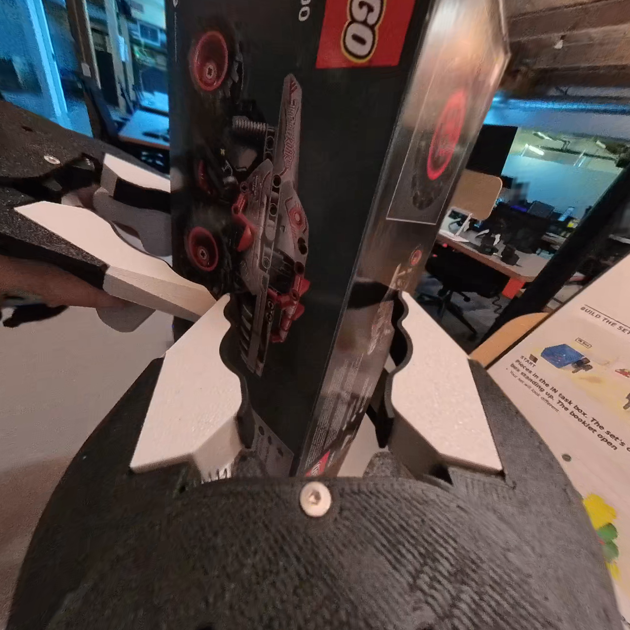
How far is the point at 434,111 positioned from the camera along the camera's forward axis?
91 mm

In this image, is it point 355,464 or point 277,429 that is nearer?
point 277,429

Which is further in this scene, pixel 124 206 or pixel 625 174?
pixel 625 174

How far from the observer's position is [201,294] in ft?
0.463

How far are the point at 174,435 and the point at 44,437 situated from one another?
0.430m

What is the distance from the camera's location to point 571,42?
4.565 meters

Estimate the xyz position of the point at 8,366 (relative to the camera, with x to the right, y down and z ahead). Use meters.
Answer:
(-0.462, 0.078, 0.399)

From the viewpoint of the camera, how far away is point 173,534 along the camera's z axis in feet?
0.147

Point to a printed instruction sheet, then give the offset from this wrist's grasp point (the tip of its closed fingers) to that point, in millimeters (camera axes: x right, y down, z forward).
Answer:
(562, 392), offset (255, 94, 119)

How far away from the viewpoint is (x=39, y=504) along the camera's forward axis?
0.285 meters

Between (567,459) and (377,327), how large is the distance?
0.895 feet

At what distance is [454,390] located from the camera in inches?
3.02

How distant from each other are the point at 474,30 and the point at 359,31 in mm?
42

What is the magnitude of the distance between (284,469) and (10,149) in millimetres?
212

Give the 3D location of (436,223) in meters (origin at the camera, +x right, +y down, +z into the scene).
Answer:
(0.064, -0.048, 0.139)

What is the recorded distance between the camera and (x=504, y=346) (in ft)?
1.053

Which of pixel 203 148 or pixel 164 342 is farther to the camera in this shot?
pixel 164 342

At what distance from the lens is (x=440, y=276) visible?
215.3 cm
